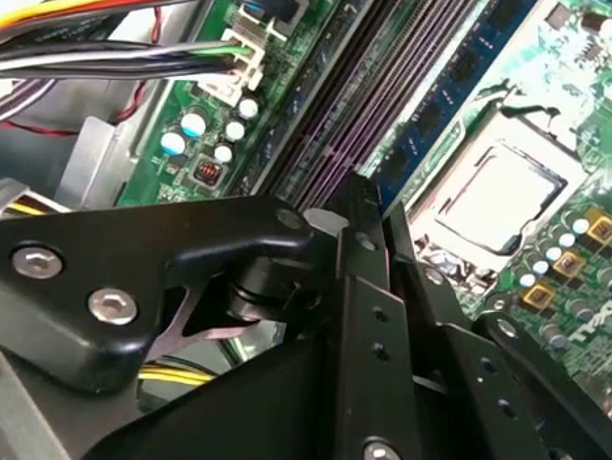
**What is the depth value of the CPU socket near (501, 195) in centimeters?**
approx. 18.7 centimeters

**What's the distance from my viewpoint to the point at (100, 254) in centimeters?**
approx. 8.2 centimeters

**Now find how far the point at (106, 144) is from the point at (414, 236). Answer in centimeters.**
approx. 11.6 centimeters

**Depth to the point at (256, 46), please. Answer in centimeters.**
approx. 14.3 centimeters

